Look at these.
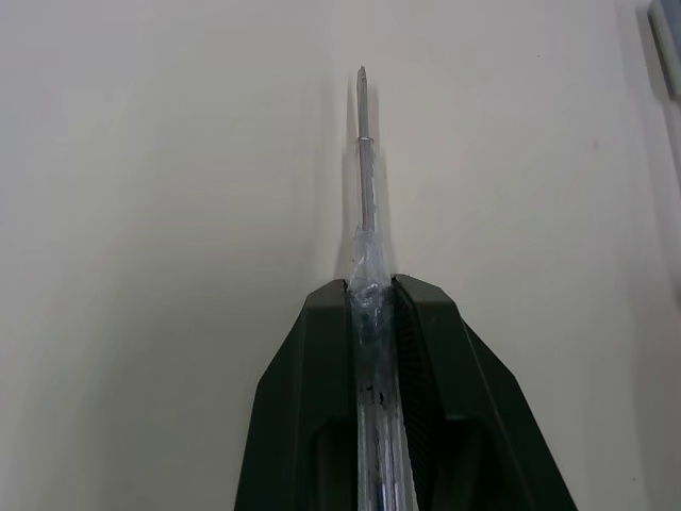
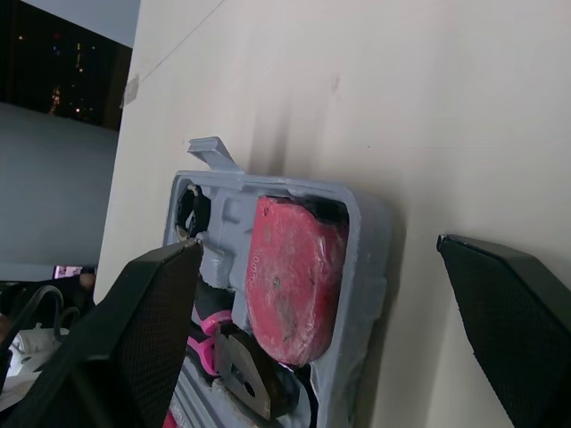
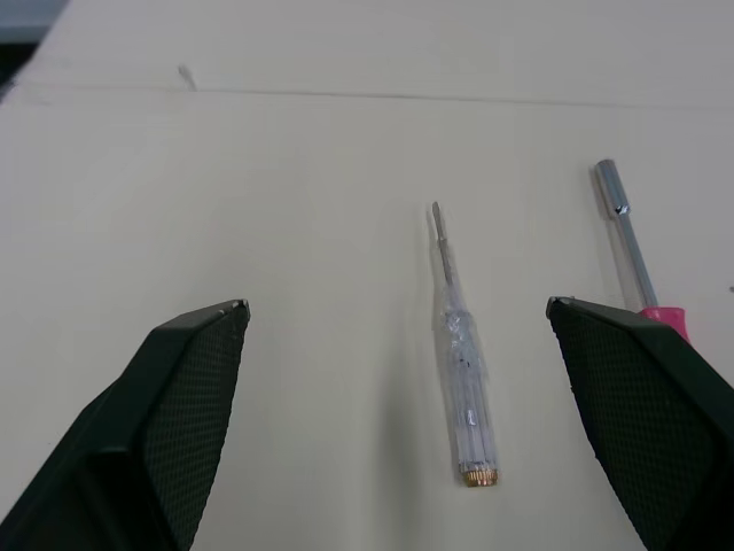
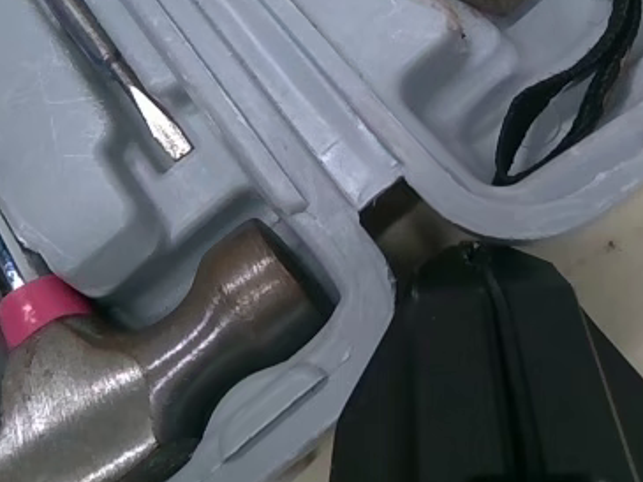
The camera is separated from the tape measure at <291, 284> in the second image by 11.8 centimetres.
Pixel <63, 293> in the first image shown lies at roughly 10.8 centimetres from the camera.
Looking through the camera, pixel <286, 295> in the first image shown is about 10.5 centimetres away.
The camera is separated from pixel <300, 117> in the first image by 12.2 centimetres.
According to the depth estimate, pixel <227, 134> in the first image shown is 12.2 centimetres from the camera.
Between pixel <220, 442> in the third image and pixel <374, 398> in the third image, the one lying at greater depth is pixel <374, 398> in the third image.
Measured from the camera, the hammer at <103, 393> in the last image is 10.1 centimetres away.
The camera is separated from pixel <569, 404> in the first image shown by 9.5 centimetres.
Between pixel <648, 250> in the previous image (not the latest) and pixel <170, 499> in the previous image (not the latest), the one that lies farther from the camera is pixel <648, 250> in the previous image (not the latest).
